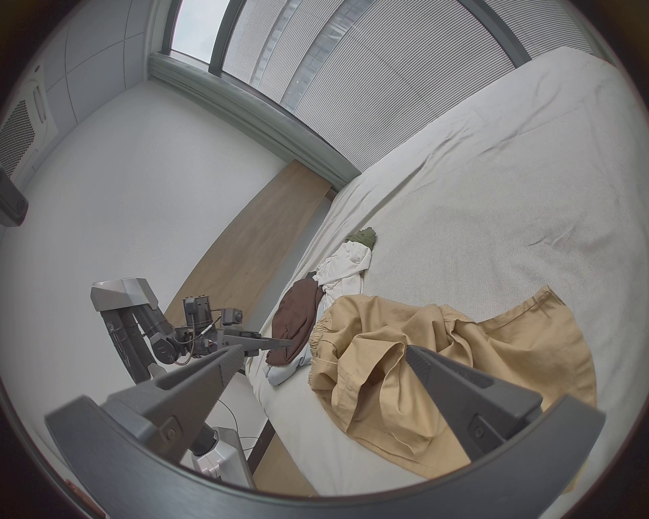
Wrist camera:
Q1. How far from the camera would you say the spot at [245, 183] is? Tell me briefly.
A1. Approximately 112.6 centimeters.

Q2. Need depth of the spot at [456, 280] from the camera. Tell me briefly.
A2. It's roughly 23.5 centimeters from the lens.

Q3. How far does the spot at [253, 222] lie from the point of view of this shot? Tell me briefly.
A3. The camera is 102.3 centimeters from the spot at [253, 222].

Q4. the spot at [381, 361] further than 36 centimeters from cam
A4. No

